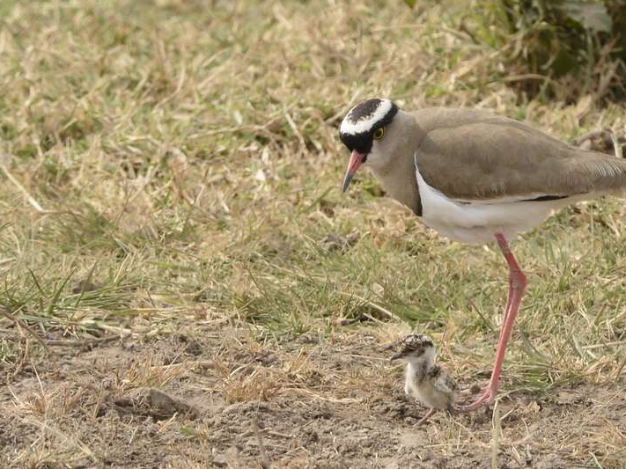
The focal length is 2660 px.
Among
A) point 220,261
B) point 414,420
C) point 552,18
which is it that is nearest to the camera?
point 414,420

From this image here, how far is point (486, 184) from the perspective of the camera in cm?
956

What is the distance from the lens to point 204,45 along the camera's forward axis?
1603 centimetres

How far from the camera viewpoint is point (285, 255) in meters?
11.7

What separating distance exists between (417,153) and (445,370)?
1.08 metres

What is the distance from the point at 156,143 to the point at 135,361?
12.5ft

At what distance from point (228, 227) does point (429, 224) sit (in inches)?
92.3

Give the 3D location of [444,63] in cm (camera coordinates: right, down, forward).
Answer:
(74, -96, 1487)

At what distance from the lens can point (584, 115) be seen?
14.0m

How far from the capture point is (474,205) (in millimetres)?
9683

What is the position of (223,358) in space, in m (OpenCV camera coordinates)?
(-0.33, 0.46, 9.91)

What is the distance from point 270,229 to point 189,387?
252cm

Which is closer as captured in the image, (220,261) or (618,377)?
(618,377)

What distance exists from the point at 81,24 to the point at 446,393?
7828 millimetres

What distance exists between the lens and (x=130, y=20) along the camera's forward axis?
1655 centimetres

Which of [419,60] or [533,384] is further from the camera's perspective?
[419,60]

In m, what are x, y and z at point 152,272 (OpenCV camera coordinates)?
(-0.68, 0.16, 11.30)

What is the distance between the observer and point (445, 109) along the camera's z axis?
33.8 feet

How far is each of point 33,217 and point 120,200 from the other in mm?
499

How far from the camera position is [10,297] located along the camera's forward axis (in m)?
10.3

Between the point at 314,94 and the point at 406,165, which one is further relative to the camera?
the point at 314,94

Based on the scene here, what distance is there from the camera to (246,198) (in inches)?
498

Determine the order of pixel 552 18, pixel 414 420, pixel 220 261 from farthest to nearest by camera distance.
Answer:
pixel 552 18
pixel 220 261
pixel 414 420
